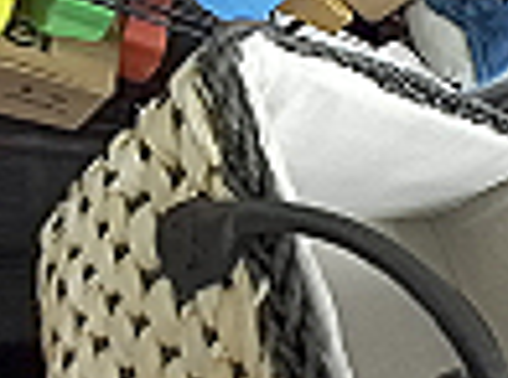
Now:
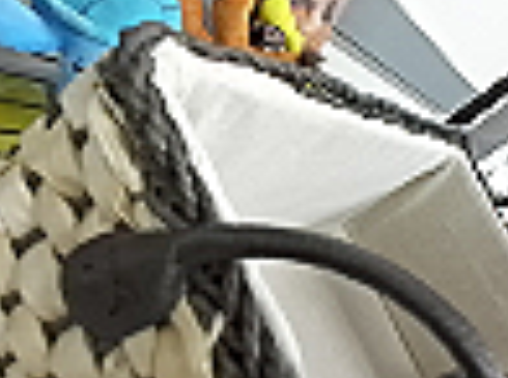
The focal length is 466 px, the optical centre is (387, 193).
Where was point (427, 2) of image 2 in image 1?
out of view
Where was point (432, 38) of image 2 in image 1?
out of view
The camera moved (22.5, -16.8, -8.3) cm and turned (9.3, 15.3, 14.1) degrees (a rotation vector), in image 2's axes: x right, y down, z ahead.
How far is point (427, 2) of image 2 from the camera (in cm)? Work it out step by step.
Same point in image 1: out of view, so can't triangulate
Depth by eye ≈ 98.7 cm
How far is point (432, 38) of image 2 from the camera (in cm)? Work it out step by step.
Same point in image 1: out of view, so can't triangulate
Depth by eye ≈ 110.1 cm
